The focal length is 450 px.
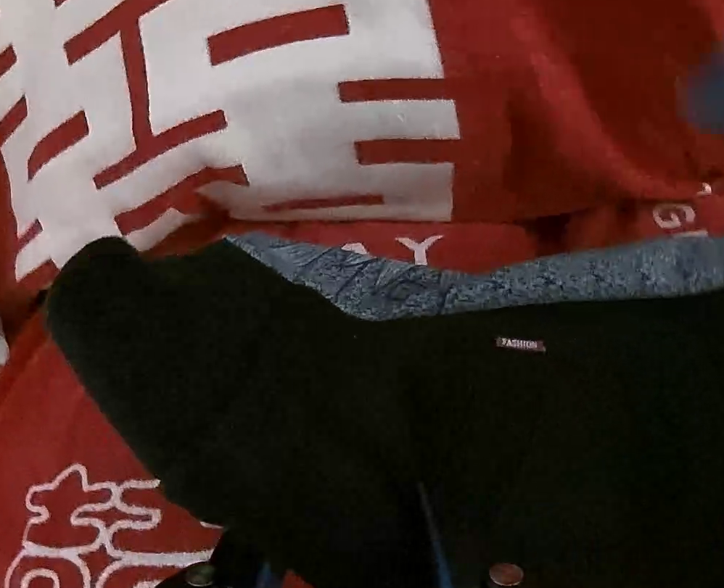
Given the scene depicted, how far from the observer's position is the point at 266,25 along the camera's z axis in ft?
0.686

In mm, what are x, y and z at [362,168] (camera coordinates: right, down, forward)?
(0, -72, 250)

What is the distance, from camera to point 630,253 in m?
0.181

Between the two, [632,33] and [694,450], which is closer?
[694,450]

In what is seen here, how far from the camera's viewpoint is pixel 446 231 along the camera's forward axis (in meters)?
0.279

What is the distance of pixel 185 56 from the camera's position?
220mm

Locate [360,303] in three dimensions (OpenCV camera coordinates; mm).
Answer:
(0, 4, 205)

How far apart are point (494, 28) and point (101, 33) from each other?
0.769 feet

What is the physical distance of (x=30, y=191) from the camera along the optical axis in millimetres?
267

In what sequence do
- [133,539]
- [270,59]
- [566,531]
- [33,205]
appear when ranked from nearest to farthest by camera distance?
[566,531]
[133,539]
[270,59]
[33,205]

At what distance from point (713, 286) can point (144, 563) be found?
0.294 metres

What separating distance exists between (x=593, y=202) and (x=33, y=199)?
396 mm

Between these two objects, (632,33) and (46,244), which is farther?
(46,244)

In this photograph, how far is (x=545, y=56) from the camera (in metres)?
0.202

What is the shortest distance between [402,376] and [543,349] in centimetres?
6.2

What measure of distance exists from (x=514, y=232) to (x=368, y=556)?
228mm

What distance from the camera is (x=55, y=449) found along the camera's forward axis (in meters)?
0.209

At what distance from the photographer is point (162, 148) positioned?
0.242 m

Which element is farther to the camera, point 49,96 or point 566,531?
point 49,96

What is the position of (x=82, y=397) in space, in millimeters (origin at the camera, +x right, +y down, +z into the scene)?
(-173, 57, 233)

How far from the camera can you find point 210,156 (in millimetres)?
243

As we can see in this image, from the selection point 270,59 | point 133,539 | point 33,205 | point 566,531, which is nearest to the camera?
point 566,531

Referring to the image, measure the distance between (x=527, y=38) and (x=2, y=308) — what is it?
43.6 centimetres
